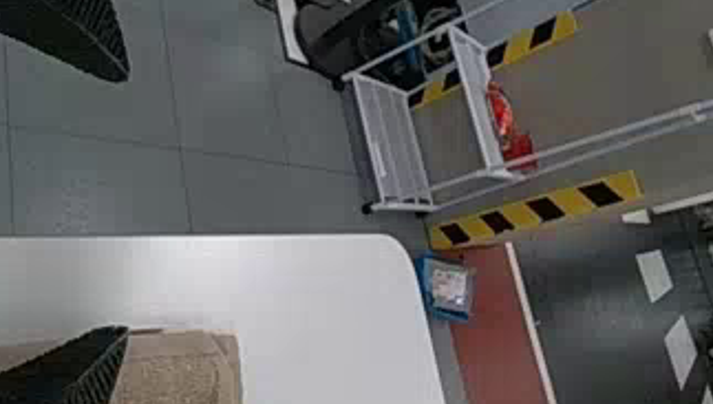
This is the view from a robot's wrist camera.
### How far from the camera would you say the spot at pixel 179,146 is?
1232 millimetres

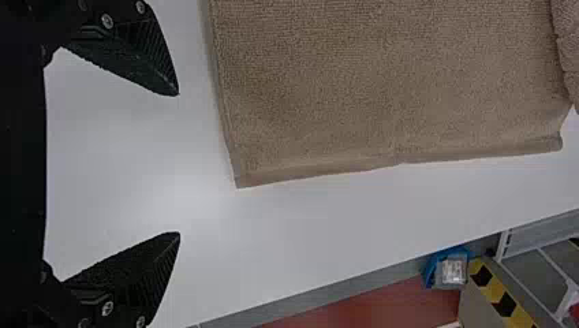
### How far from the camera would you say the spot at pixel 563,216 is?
1695 millimetres

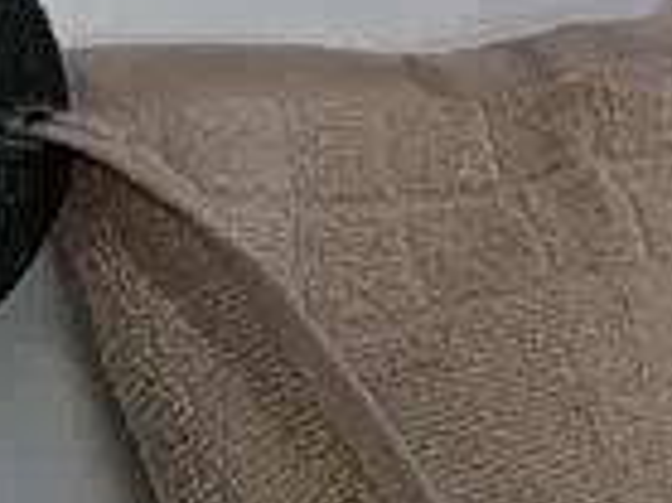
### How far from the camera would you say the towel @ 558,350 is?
254 millimetres

